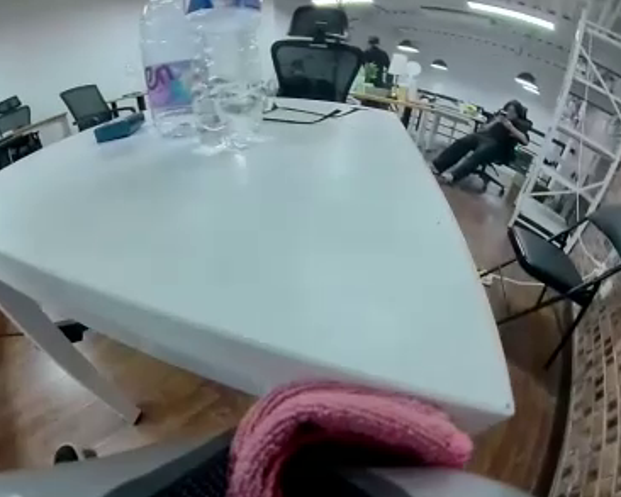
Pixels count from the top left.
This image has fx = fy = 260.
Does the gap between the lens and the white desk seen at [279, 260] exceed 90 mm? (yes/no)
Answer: yes
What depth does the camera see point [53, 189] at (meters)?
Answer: Depth: 0.157 m.
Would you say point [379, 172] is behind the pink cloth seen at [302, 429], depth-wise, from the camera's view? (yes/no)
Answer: yes
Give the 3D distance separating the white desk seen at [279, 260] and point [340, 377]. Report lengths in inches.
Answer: About 2.3 in apart.
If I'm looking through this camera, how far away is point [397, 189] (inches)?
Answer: 7.3 in or so.
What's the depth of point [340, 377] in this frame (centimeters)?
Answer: It's 8.7 cm away.
